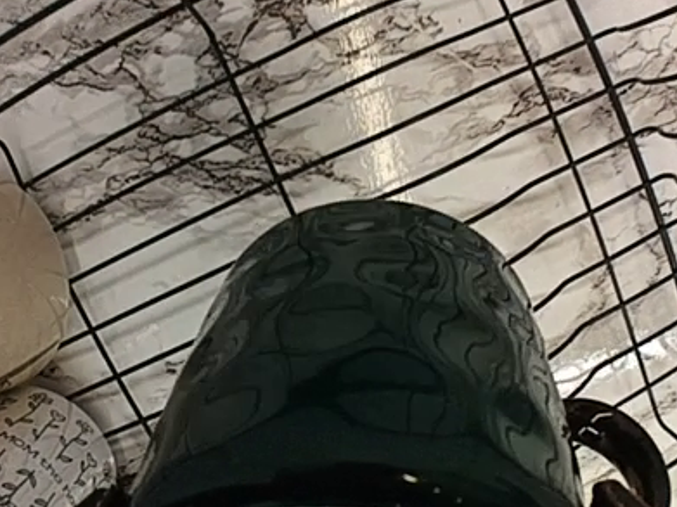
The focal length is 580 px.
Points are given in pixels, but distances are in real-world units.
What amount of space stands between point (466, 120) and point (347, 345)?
0.217m

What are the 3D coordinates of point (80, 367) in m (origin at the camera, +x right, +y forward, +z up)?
(-0.141, 0.296, -0.064)

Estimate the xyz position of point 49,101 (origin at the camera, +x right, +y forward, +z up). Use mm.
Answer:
(-153, 276, 79)

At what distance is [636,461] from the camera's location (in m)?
0.129

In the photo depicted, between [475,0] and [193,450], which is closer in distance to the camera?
[193,450]

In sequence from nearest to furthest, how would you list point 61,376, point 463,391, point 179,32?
point 463,391, point 179,32, point 61,376

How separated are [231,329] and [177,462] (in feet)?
0.114

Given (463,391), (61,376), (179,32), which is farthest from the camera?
(61,376)

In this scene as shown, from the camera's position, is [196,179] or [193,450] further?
[196,179]

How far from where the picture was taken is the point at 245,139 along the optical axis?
0.927 feet

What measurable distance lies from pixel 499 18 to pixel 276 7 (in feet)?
0.363

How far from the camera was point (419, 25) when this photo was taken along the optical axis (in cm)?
27.7

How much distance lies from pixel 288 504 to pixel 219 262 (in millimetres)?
226

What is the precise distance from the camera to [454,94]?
283mm

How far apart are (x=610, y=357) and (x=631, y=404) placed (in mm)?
36

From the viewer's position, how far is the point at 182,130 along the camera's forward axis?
11.06 inches

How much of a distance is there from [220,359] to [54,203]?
0.223 m

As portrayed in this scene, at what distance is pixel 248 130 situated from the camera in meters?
0.281

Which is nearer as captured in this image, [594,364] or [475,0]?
[475,0]

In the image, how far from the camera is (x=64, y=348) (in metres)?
0.295

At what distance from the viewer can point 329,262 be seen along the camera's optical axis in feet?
0.391

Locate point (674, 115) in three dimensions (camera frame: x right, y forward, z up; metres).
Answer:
(0.191, 0.288, 0.077)

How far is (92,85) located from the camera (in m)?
0.276
